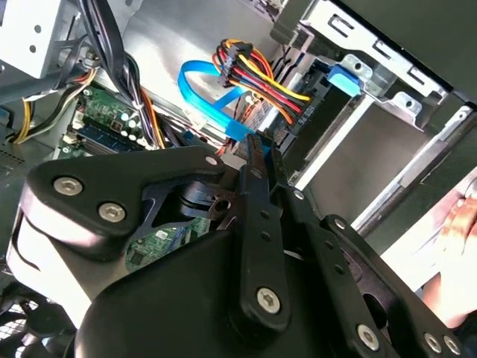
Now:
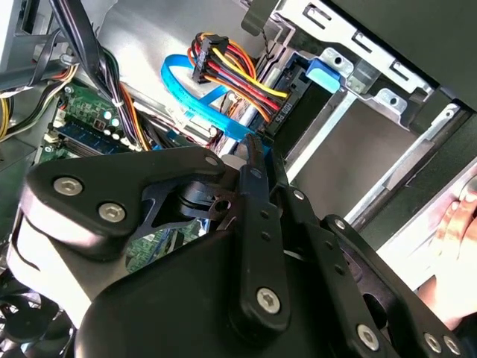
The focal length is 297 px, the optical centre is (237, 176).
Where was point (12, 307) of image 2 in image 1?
[31, 303]
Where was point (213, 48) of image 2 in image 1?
[239, 55]
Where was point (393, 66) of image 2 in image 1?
[410, 71]
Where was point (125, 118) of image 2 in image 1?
[145, 120]
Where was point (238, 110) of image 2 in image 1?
[256, 111]
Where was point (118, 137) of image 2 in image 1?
[135, 138]
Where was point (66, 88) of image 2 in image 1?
[85, 91]
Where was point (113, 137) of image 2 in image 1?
[130, 138]
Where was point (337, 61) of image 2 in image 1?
[357, 67]
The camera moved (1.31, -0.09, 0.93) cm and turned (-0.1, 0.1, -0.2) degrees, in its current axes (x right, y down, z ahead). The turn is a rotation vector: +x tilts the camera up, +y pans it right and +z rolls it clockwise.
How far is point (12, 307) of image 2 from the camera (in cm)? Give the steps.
In image 1: (31, 303)
Lens distortion: small
Without the rotation = (31, 303) rotated by (0.1, -0.1, 0.2) degrees = (30, 302)
Parallax in x = 30 - 12 = 18 px
Pixels from centre = 30 - 237 = -207 px
Depth = (focal length * move right - pixels from centre * move ahead) / parallax = (297 * 1.31 - (-207) * 0.93) / 18 = (389.07 - (-192.51)) / 18 = 581.58 / 18 = 32.3 cm
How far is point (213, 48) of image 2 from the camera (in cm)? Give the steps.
In image 1: (239, 55)
Lens distortion: small
Without the rotation = (239, 55) rotated by (0.1, -0.1, 0.2) degrees = (239, 54)
Parallax in x = 239 - 213 = 26 px
Pixels from centre = 239 - 237 = 2 px
Depth = (focal length * move right - pixels from centre * move ahead) / parallax = (297 * 1.31 - 2 * 0.93) / 26 = (389.07 - 1.86) / 26 = 387.21 / 26 = 14.9 cm
